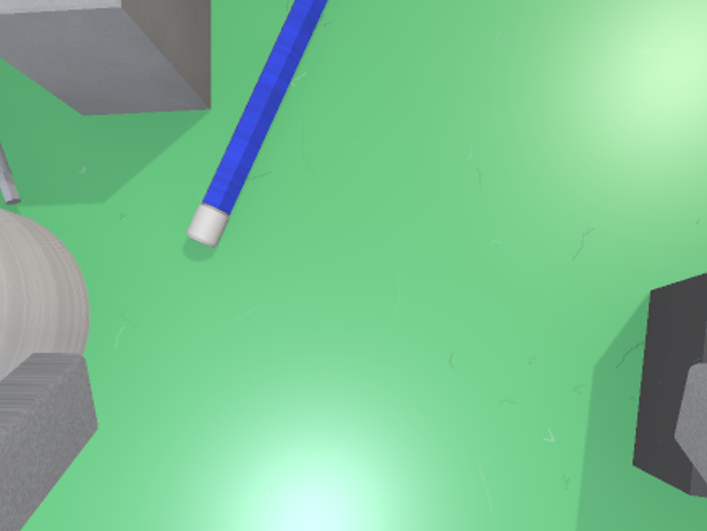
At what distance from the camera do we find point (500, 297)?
0.20 meters

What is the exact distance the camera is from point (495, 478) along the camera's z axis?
19.4 centimetres

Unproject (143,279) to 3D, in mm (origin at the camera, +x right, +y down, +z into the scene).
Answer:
(-71, 5, 218)

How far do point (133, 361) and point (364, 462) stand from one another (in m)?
0.08

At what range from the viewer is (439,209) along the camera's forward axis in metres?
0.21

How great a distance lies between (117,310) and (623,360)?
16.8 cm

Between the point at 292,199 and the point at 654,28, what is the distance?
13.4cm

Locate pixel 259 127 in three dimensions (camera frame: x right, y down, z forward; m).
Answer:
(-0.030, -0.045, 0.211)

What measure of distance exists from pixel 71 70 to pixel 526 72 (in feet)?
0.47

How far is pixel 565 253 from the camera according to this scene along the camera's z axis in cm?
20.1

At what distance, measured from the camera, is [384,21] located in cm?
22.1

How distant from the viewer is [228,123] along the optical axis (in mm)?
222

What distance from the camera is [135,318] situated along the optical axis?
21.6cm

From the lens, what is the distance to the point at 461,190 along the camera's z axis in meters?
0.21
